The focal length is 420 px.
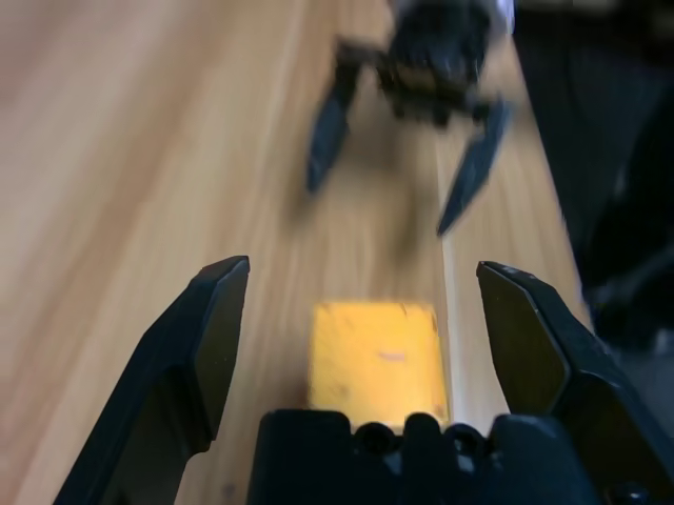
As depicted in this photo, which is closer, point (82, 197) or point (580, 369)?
point (580, 369)

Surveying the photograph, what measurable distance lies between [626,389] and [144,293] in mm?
249

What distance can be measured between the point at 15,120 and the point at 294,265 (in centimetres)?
27.2

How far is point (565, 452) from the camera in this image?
0.06 metres

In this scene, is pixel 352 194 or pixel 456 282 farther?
pixel 352 194

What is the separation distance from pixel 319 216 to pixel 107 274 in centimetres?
14.3

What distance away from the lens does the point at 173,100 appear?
0.36 meters

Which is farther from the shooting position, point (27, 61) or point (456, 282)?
point (27, 61)

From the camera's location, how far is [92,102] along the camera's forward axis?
0.35m

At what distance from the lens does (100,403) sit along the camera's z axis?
217mm

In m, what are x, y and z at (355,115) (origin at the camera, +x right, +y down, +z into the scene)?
(0.016, -0.124, 0.365)

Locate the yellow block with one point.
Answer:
(377, 361)

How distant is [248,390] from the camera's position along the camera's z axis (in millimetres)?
225

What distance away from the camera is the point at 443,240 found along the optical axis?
0.29 meters

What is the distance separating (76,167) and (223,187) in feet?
0.38

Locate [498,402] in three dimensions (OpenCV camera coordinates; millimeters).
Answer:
(90, 81, 231)

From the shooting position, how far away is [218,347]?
0.09 metres

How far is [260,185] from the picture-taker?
0.31 m
